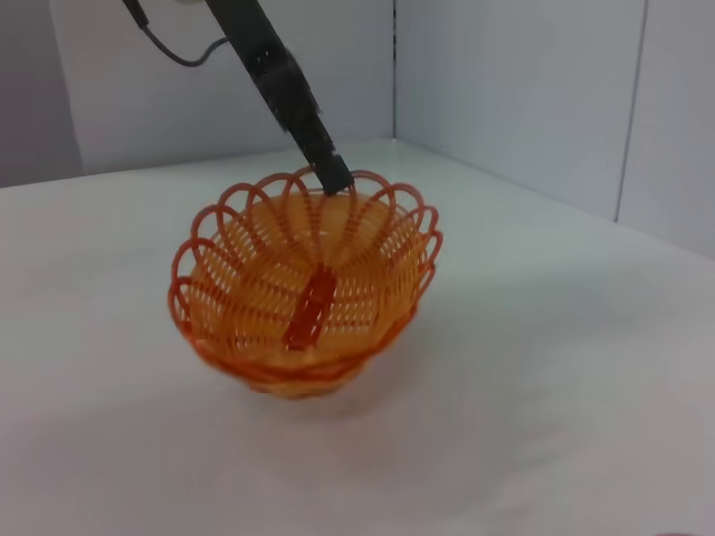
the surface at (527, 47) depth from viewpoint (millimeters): 665
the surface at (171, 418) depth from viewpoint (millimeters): 350
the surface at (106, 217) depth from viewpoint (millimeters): 656
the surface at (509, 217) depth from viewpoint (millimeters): 631
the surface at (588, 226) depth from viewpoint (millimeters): 603
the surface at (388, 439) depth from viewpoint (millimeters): 329
